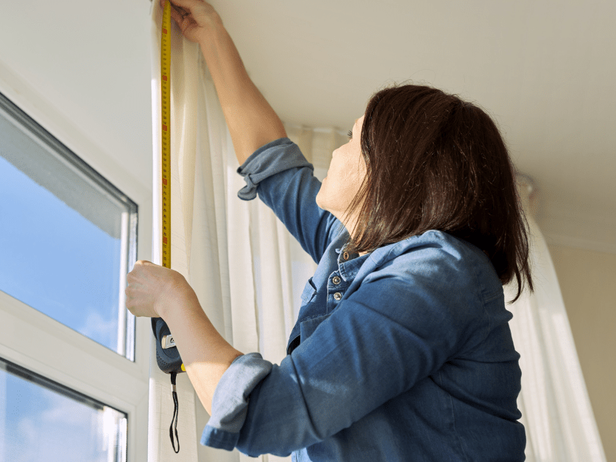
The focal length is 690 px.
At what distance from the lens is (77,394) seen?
178 centimetres

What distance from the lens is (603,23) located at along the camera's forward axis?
2.21 meters

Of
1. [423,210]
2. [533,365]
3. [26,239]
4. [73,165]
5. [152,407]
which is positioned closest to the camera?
[423,210]

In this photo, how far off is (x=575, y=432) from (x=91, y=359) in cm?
177

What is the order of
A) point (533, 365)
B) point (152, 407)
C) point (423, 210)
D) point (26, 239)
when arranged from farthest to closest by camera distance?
point (533, 365), point (26, 239), point (152, 407), point (423, 210)

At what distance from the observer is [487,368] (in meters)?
1.01

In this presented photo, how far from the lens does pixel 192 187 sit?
1689mm

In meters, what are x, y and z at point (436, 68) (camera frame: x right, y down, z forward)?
(0.43, -0.55, 2.38)

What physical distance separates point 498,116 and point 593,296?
1210 mm

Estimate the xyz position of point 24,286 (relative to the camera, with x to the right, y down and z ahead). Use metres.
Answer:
(-0.71, 0.14, 1.72)

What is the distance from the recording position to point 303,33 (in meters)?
2.15

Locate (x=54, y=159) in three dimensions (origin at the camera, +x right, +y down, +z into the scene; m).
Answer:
(-0.75, -0.21, 2.02)

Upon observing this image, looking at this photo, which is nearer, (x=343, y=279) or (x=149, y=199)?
(x=343, y=279)

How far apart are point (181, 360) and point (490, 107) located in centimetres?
179

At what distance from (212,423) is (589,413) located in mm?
2121

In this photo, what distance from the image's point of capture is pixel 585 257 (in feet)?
11.3

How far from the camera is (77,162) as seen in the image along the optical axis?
2.12 m

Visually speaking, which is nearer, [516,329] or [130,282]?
[130,282]

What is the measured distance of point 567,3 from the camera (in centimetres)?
213

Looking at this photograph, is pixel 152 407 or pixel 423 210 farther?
pixel 152 407

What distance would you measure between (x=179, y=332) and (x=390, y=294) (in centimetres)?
33

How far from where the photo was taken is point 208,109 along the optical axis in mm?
2000

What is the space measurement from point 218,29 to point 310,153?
2.40ft
